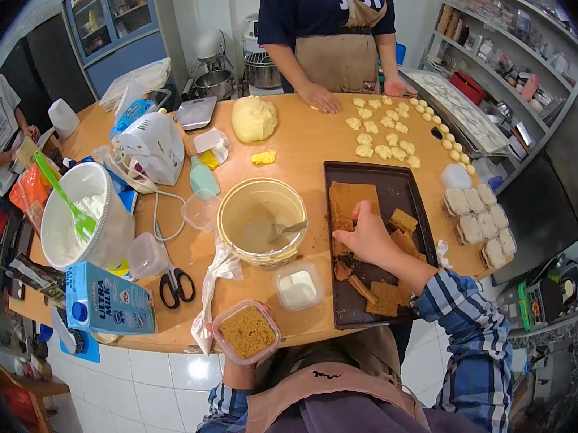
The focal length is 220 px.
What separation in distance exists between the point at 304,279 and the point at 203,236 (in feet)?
0.73

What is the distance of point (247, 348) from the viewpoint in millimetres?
258

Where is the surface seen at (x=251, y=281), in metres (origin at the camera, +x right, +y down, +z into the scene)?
(-0.069, 0.120, 0.392)

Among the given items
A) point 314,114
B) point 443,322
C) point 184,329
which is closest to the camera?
point 443,322

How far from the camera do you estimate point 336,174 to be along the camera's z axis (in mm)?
499

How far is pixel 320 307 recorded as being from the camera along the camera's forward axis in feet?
1.22

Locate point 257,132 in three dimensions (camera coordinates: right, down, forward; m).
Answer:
(-0.083, -0.221, 0.552)

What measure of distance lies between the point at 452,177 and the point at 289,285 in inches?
20.44

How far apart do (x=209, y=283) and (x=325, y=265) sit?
0.22 meters

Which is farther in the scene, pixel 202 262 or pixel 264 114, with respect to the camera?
pixel 264 114

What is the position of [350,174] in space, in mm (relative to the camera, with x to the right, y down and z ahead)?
(143, -98, 501)

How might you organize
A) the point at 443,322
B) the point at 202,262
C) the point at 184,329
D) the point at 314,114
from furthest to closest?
the point at 314,114 > the point at 202,262 > the point at 184,329 > the point at 443,322

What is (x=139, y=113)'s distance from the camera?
562 millimetres

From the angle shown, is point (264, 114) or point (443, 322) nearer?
point (443, 322)

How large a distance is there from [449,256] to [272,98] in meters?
0.69

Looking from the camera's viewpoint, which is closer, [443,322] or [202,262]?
[443,322]

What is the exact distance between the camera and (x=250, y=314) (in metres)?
0.28

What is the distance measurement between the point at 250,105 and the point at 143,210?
411 mm

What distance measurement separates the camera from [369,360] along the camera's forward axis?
1.442ft

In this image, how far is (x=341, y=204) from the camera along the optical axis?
1.389 feet

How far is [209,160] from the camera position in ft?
1.69

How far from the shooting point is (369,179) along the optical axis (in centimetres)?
49.8

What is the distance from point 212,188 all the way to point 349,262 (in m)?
0.34
